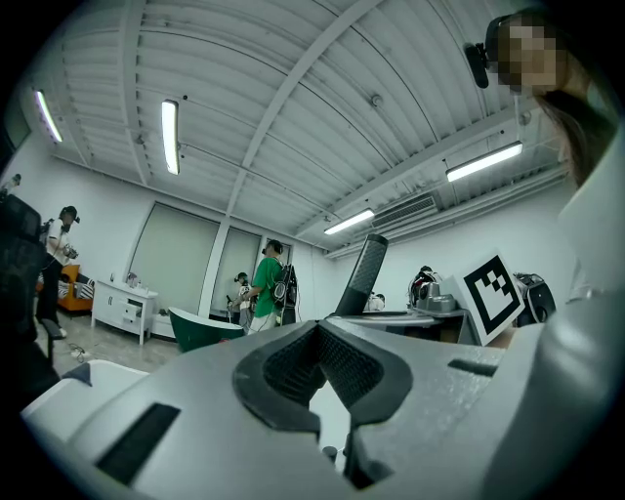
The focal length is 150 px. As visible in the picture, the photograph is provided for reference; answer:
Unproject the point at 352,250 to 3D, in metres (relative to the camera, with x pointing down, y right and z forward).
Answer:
(0.021, 1.044, 3.992)

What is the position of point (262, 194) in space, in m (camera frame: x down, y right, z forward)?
(-1.054, -0.996, 2.639)

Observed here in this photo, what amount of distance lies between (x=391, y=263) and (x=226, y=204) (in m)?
4.030

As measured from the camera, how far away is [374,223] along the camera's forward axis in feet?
9.770

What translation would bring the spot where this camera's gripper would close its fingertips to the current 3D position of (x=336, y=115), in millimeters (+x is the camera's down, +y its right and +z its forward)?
(-1542, 237, 1180)

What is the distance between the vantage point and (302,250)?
4.122m

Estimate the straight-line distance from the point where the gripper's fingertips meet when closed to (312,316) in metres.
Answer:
4.066

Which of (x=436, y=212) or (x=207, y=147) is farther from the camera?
(x=436, y=212)

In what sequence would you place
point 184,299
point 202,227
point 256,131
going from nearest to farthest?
point 256,131, point 184,299, point 202,227

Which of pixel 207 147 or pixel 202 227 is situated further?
pixel 202 227

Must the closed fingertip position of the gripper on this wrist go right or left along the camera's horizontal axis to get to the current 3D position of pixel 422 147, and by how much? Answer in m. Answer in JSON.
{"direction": "right", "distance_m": 1.421}

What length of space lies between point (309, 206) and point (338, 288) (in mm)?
2645

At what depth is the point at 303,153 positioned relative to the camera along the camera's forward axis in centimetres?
180.6

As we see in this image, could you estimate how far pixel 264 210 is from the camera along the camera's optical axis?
312.1 cm

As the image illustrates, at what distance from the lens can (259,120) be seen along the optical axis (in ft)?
4.417

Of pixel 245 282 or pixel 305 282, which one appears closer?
pixel 245 282

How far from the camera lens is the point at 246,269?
124.90 inches

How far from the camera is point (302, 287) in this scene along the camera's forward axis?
3.832 meters

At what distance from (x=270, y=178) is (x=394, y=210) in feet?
7.709

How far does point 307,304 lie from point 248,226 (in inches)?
98.46

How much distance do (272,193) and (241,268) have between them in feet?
5.815

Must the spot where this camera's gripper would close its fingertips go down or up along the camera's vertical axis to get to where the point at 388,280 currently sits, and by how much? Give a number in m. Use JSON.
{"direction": "down", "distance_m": 0.688}

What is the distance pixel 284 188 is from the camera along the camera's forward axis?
86.19 inches

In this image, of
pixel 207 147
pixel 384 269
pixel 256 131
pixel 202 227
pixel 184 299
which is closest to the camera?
pixel 256 131

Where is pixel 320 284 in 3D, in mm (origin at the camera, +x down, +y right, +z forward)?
(1021, 191, 4218)

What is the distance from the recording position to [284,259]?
3842 millimetres

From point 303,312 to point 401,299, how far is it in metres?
2.412
